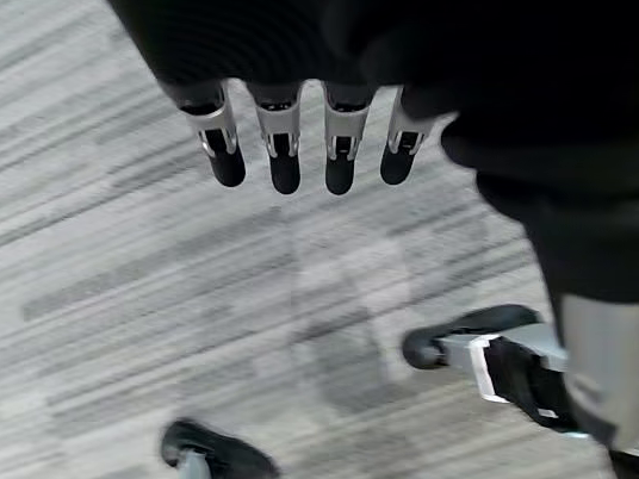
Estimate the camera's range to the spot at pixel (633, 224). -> 6.7 cm.
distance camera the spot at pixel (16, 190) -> 62.3 cm.
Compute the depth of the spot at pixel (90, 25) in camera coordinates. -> 61.4 cm.
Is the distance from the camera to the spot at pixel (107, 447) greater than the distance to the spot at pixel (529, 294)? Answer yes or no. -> Yes.
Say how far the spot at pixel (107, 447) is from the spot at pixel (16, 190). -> 43.2 cm.
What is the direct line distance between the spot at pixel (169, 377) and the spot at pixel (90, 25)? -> 54.8 cm.
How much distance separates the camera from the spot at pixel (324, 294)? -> 54.4 cm.
